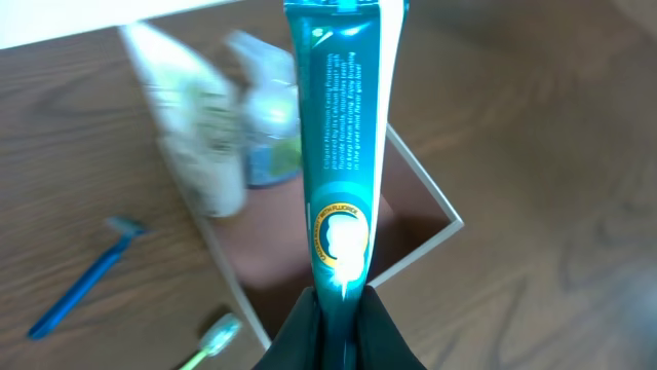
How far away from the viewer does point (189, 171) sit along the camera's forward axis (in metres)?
0.241

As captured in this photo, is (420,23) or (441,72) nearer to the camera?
(441,72)

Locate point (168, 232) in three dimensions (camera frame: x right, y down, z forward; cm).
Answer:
(-16.3, 4.7, 33.4)

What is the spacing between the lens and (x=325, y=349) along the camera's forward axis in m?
0.080

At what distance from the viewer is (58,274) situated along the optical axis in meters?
0.301

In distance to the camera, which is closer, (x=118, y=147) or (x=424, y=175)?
(x=424, y=175)

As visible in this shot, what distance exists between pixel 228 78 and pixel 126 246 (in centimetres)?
23.3

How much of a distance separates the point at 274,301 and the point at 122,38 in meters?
0.385

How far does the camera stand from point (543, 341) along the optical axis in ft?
1.151

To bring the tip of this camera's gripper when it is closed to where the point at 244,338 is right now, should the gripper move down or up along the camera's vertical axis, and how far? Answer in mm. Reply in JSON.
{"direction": "down", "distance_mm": 106}

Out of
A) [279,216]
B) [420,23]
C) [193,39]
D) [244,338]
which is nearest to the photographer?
[244,338]

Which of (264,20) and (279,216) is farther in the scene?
(264,20)

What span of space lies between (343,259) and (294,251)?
0.278 meters

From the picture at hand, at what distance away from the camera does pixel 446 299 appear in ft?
1.157

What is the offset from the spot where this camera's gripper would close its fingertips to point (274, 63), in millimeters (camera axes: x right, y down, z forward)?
(-38, -120, 137)

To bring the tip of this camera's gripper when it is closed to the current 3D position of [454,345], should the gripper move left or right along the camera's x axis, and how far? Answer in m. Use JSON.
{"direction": "right", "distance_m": 0.125}

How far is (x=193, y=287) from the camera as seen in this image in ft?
1.037

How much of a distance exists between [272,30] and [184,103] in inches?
13.35

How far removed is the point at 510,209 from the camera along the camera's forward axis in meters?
0.416

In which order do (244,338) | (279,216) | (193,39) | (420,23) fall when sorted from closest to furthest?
1. (244,338)
2. (279,216)
3. (193,39)
4. (420,23)

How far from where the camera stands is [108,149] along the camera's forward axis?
36.0 centimetres

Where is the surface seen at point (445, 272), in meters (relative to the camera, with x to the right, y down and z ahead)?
(0.125, 0.095, 0.365)

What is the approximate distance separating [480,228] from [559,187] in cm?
14.6

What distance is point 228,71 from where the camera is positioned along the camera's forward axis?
0.432m

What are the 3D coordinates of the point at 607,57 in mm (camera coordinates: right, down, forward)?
(493, -230, 589)

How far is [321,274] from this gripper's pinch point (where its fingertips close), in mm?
22

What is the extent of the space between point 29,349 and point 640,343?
60.3cm
